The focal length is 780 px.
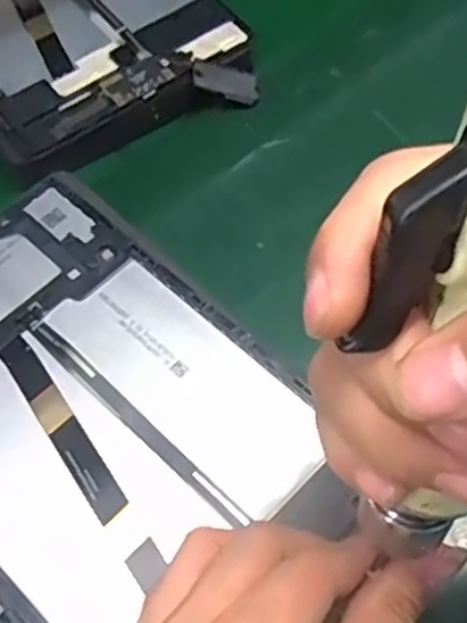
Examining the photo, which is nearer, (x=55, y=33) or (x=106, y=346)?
(x=106, y=346)

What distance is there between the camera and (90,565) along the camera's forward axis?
293 mm

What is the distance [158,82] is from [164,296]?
141mm

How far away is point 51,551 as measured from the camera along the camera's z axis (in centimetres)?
29.7

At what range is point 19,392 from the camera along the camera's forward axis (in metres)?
0.332

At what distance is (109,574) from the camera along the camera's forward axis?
0.957ft

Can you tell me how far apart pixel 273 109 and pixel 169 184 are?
75 millimetres

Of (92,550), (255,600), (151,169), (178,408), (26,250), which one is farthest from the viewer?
(151,169)

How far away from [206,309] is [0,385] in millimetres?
95

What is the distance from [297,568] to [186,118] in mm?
284

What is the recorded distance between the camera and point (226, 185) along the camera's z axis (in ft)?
1.373

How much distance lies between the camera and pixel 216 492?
11.96 inches

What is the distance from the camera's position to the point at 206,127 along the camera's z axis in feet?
1.439

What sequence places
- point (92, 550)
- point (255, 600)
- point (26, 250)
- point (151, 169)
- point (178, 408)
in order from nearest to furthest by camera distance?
point (255, 600) → point (92, 550) → point (178, 408) → point (26, 250) → point (151, 169)

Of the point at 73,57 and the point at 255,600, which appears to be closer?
the point at 255,600

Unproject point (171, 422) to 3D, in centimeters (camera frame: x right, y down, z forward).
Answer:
(-2.6, 4.6, 32.2)

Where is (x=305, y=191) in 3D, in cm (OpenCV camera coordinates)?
(3.7, -6.2, 41.2)

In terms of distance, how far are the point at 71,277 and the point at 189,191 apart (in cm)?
8.9

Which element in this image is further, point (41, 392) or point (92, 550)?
point (41, 392)

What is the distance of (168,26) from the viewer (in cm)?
45.4

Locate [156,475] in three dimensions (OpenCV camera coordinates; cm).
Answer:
(-3.1, 6.7, 31.4)

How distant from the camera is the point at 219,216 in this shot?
0.409 metres

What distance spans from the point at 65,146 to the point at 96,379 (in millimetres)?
147
